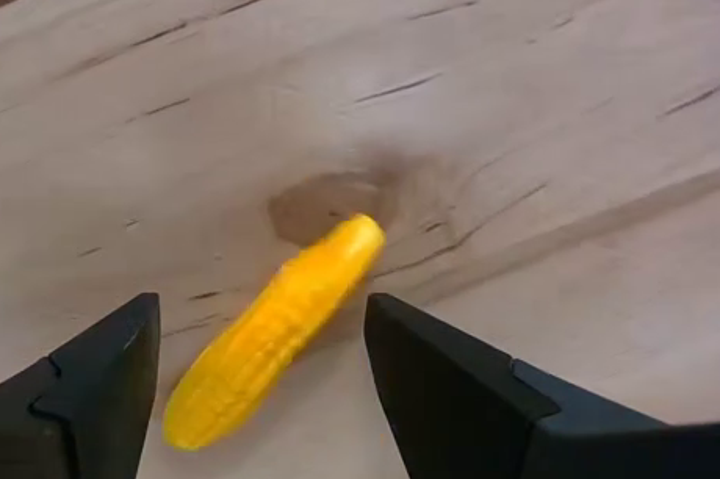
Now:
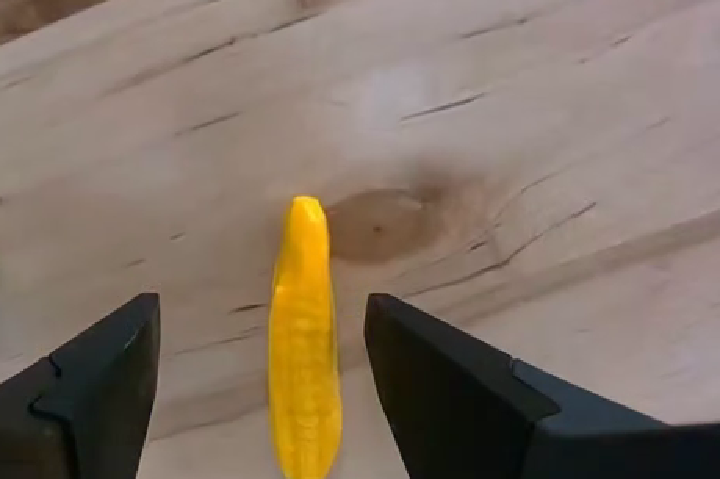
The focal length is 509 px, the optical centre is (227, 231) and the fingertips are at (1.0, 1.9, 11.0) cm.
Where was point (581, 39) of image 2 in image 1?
[528, 19]
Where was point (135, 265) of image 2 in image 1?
[89, 254]
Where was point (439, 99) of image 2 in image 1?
[390, 82]
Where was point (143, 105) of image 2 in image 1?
[94, 91]
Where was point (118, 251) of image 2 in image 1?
[72, 240]
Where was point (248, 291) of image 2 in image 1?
[205, 279]
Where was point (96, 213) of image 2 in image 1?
[48, 203]
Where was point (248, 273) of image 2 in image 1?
[203, 260]
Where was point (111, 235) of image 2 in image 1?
[65, 225]
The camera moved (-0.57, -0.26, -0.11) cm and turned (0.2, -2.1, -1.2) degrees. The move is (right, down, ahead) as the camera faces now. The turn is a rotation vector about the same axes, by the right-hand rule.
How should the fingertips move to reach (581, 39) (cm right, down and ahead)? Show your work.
In image 1: (528, 19)
Lens distortion: small
Corrected for the turn = (528, 19) rotated by (-0.2, 2.1, 1.2) degrees = (558, 23)
Disparity in x = 558 - 581 = -23 px
Pixels from centre = 558 - 227 = 331 px
Depth = (focal length · move right - pixels from centre · move ahead) / disparity = (509 · (-0.57) - 331 · (-0.11)) / (-23) = (-290.13 - (-36.41)) / (-23) = -253.72 / (-23) = 11.0 cm
Right of the camera ≈ 7.8 cm
Down from the camera ≈ -4.2 cm
From the fingertips = (right, down, depth) - fingertips = (7.8, -4.2, 11.0) - (1.0, 1.9, 11.0) = (6.8, -6.1, 0.0) cm
Would the fingertips close on that exact spot? no
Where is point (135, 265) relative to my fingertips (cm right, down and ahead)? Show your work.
In image 1: (89, 254)
Lens distortion: small
Corrected for the turn = (89, 254) rotated by (-0.2, 2.1, 1.2) degrees = (108, 253)
Disparity in x = 108 - 135 = -27 px
Pixels from centre = 108 - 227 = -119 px
Depth = (focal length · move right - pixels from centre · move ahead) / disparity = (509 · (-0.57) - (-119) · (-0.11)) / (-27) = (-290.13 - 13.09) / (-27) = -303.22 / (-27) = 11.2 cm
Right of the camera = (x - centre x) · depth / focal length = (135 - 227) · 11.2 / 509 = -2.0 cm
Down from the camera = (y - centre y) · depth / focal length = (265 - 231) · 11.2 / 509 = 0.7 cm
From the fingertips = (right, down, depth) - fingertips = (-2.0, 0.7, 11.2) - (1.0, 1.9, 11.0) = (-3.0, -1.2, 0.2) cm
Would the fingertips close on that exact spot? maybe
